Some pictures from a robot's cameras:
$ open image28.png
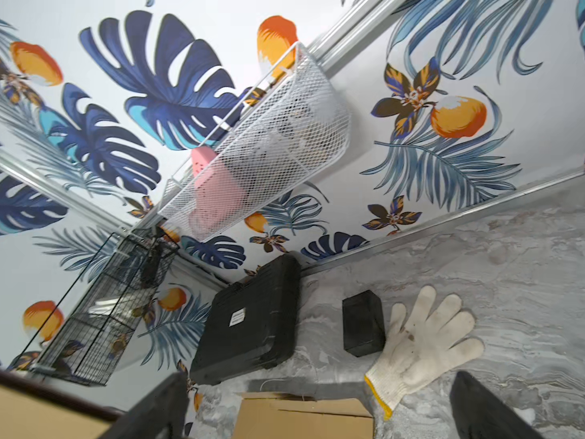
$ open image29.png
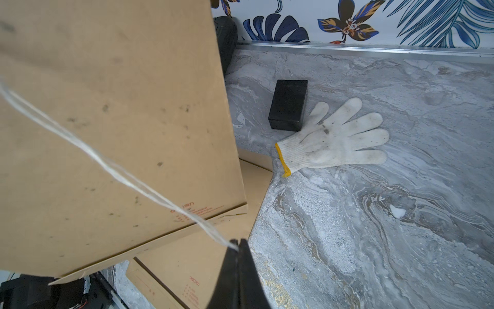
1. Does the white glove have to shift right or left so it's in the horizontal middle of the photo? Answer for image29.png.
left
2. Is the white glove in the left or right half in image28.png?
right
